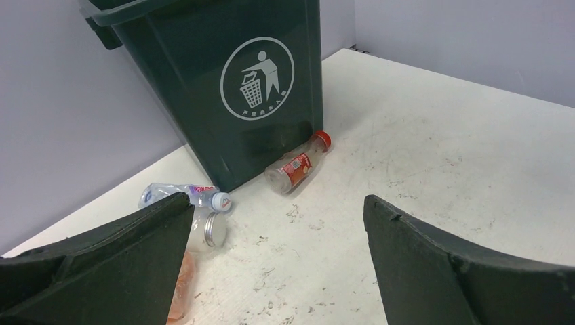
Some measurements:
<question>What is the distance between the camera and the surface at x=160, y=267? Give it in mm. Reply in plain English.</question>
<answer>Relative to the camera, the surface at x=160, y=267 sits at a depth of 113 millimetres.</answer>
<question>If you measured from the camera, would the surface at x=30, y=93 or the surface at x=371, y=88 be closer? Reply in plain English.</question>
<answer>Of the surface at x=30, y=93 and the surface at x=371, y=88, nearest the camera position is the surface at x=30, y=93.</answer>
<question>How far does the surface at x=30, y=93 sit from the surface at x=371, y=88? Give it in mm. Reply in plain English.</question>
<answer>Between the surface at x=371, y=88 and the surface at x=30, y=93, the distance is 678 millimetres.</answer>
<question>Which of the surface at x=79, y=97 and the surface at x=278, y=257 is the camera farther from? Reply in plain English.</question>
<answer>When the surface at x=79, y=97 and the surface at x=278, y=257 are compared by camera distance, the farther is the surface at x=79, y=97.</answer>
<question>need distance the surface at x=79, y=97 to the surface at x=272, y=64
Give it in mm. Reply in plain English.</question>
<answer>A string stretched from the surface at x=79, y=97 to the surface at x=272, y=64 would measure 366 millimetres.</answer>
